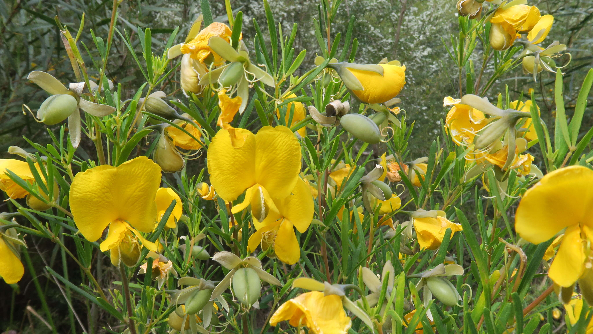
Report the depth value at the spot at pixel <125, 182>. I need it in cm.
14.1
Tell me which of the spot at pixel <332, 303> and the yellow flower near <118, 207> sits nearer to the lens.
spot at pixel <332, 303>
Estimate the distance between the camera and the spot at pixel <273, 189>. I need it in cm.
14.4
What distance is there between the spot at pixel <125, 182> and the yellow flower near <118, 207> (cm)?
0.9
what depth is the spot at pixel <114, 197> at
I need it in cm.
14.3
distance from the spot at pixel <114, 197> to the spot at pixel <273, 189> (cm)?
4.7
